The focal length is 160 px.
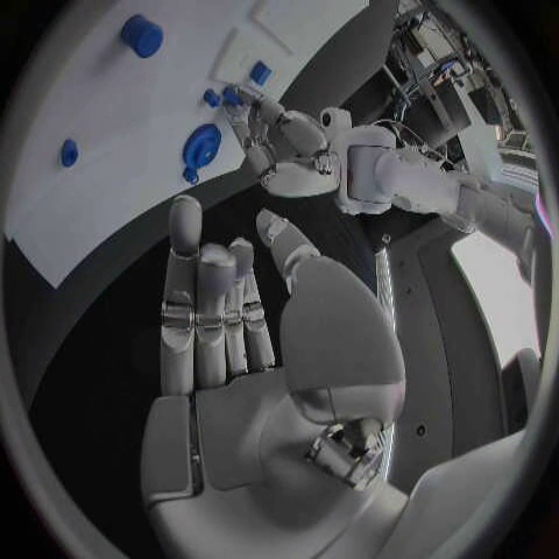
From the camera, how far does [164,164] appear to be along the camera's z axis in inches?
5.99

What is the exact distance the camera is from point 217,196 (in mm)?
374

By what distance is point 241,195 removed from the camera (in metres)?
0.923

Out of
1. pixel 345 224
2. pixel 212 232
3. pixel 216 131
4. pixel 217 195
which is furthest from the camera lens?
pixel 345 224

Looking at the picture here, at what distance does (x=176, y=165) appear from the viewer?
0.172 m

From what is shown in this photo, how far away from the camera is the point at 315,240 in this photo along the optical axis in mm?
1313

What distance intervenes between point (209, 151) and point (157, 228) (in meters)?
0.165

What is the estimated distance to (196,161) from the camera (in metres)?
0.179

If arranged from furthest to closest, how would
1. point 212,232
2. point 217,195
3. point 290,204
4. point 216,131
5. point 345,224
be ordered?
point 345,224
point 290,204
point 212,232
point 217,195
point 216,131

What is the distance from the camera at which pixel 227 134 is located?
0.668 ft

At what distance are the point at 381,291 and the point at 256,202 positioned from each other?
224.9cm

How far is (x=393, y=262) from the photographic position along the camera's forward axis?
2.292 metres

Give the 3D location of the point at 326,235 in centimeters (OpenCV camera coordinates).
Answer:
(50.9, -34.3, 149.3)

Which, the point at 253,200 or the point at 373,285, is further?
the point at 373,285

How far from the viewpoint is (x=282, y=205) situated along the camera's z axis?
3.822ft

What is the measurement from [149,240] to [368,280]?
2403 millimetres

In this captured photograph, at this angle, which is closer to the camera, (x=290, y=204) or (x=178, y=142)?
(x=178, y=142)

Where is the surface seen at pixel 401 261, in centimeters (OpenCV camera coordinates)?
(212.0, -23.4, 213.5)

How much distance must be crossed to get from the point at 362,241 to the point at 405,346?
1.501 meters

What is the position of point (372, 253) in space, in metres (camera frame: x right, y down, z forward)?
(1.825, -0.386, 2.622)

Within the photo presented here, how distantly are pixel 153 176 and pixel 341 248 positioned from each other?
5.796 ft

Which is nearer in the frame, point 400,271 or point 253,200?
point 253,200

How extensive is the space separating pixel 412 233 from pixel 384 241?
1.890 feet
